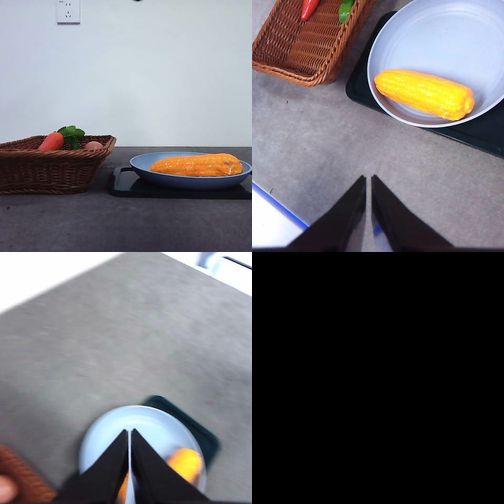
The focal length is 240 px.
Tell which is farther away: the surface at (284, 38) or the surface at (460, 105). -> The surface at (284, 38).
Report the depth value at the corn at (424, 93). A rough figure will do. -> ~282 millimeters.
Please give distance of the corn at (424, 93) from the surface at (404, 185). A rough figure will do. -> ~117 millimeters.
Between the surface at (495, 141) and the surface at (300, 138), which is at greater depth? -> The surface at (300, 138).
